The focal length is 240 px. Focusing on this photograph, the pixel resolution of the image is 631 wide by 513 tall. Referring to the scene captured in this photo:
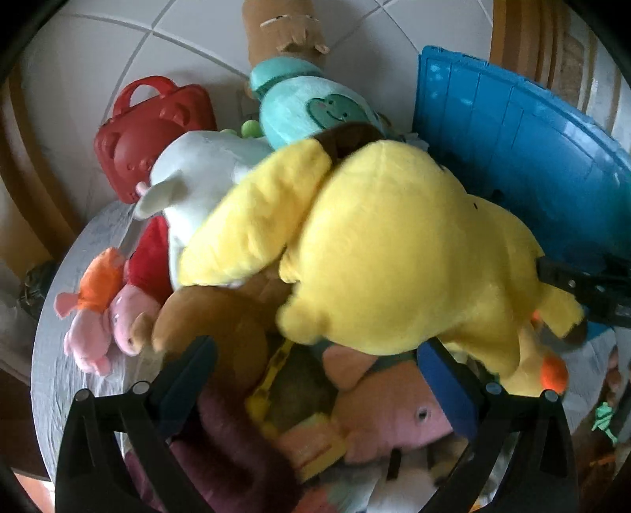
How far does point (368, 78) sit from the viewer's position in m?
0.528

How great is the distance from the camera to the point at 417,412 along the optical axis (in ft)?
0.519

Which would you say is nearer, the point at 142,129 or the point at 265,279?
the point at 265,279

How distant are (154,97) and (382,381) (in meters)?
0.631

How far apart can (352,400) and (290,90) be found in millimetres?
276

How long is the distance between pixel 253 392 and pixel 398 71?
2.734 ft

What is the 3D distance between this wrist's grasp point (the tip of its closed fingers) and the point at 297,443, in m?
0.110

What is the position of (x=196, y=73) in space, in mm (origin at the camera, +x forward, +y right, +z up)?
(397, -287, 472)

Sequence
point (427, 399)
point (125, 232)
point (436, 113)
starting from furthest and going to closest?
point (125, 232) > point (436, 113) > point (427, 399)

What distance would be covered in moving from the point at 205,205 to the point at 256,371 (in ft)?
0.544

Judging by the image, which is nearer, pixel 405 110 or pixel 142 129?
pixel 142 129

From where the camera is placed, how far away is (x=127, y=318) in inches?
8.48

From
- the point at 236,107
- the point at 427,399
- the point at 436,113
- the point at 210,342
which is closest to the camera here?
the point at 210,342

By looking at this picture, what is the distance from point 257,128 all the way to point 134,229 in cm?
34.5

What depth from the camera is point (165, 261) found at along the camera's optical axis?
0.260m

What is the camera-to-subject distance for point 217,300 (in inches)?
8.23

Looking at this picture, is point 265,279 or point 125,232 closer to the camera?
point 265,279

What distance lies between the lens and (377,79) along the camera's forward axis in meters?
0.535

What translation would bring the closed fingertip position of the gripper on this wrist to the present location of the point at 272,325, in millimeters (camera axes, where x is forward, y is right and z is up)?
(111, -43, -26)

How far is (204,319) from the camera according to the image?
0.638 ft

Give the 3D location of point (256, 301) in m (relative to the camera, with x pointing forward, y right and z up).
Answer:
(0.223, -0.055, -0.033)

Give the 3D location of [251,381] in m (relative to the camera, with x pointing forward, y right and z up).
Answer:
(0.212, -0.062, -0.111)

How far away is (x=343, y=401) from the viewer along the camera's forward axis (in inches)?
7.25

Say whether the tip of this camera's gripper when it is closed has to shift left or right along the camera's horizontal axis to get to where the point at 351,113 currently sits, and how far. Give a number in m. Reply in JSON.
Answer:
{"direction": "right", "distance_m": 0.032}

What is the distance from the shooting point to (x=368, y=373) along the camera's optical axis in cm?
18.7

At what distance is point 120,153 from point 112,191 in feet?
0.859

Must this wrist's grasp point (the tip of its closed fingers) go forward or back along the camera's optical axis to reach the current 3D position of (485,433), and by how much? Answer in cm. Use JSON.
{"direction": "back", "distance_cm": 8.7}
